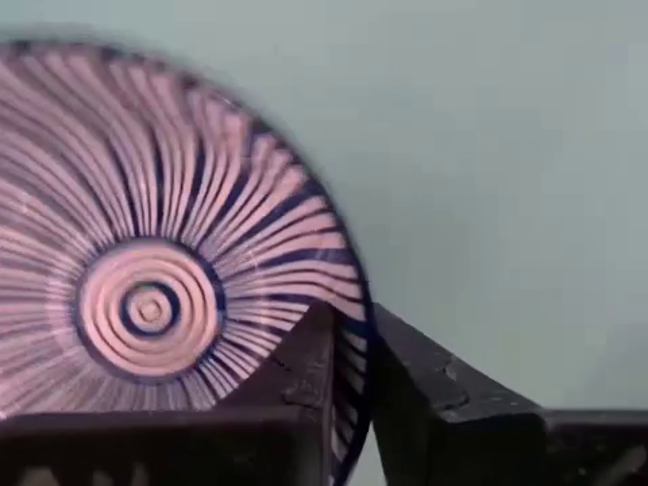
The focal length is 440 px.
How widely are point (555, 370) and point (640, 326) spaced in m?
0.038

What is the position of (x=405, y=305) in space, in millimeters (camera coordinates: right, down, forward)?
(29, 23, 158)

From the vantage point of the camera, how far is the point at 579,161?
16.5cm

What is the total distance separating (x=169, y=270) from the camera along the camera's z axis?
132 mm

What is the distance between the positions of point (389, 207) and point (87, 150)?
9.7cm

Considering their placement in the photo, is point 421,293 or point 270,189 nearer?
point 270,189

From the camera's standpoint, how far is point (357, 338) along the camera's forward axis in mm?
97

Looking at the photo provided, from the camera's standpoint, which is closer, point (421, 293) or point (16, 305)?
point (16, 305)

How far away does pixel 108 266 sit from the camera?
12.9cm

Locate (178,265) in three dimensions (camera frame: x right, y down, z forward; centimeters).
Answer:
(-4.4, 0.7, 13.2)

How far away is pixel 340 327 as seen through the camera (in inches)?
3.93

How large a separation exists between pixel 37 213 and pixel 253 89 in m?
0.076

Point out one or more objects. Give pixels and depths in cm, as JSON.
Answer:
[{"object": "small round blue-striped bowl", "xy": [115, 257], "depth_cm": 12.9}]

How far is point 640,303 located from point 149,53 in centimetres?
19.9

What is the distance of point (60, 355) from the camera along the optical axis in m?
0.128

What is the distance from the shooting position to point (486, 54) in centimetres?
15.7

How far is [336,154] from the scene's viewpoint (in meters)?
0.150
